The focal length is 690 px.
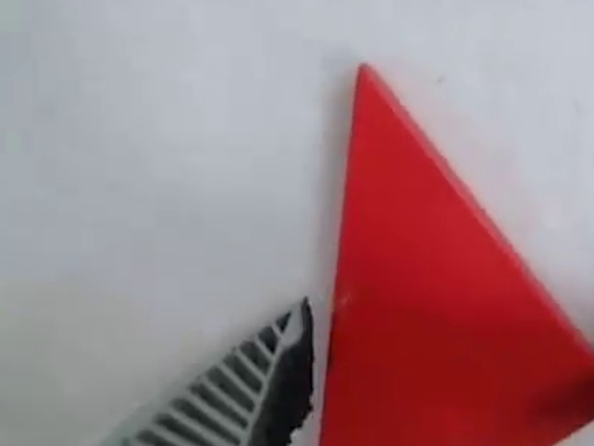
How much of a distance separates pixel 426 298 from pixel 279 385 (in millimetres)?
30

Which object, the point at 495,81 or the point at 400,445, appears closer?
the point at 495,81

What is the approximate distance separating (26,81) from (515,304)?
0.09 metres

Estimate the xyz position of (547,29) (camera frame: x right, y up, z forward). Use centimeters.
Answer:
(3.8, 3.0, 10.3)

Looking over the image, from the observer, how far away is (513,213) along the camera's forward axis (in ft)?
0.37

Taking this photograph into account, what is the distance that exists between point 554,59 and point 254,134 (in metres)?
0.05

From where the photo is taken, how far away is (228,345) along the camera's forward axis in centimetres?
12.7

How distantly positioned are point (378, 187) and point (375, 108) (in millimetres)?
13

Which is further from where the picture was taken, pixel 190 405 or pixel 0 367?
pixel 0 367

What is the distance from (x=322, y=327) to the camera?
0.12 metres

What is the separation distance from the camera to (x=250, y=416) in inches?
3.86

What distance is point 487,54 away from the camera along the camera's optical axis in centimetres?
10.6

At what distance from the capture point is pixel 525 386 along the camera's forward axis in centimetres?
11.9

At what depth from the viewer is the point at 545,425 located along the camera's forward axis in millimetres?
120

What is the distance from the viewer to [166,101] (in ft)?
0.38

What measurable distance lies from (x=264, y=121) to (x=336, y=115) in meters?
0.01

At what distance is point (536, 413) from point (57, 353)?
8.7cm

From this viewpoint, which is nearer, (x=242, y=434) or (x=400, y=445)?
(x=242, y=434)

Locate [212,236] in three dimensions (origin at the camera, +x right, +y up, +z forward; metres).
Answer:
(-0.015, -0.002, 0.122)

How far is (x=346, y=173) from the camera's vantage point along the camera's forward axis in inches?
4.52

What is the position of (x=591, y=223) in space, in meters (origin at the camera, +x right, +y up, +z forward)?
(0.049, 0.000, 0.112)
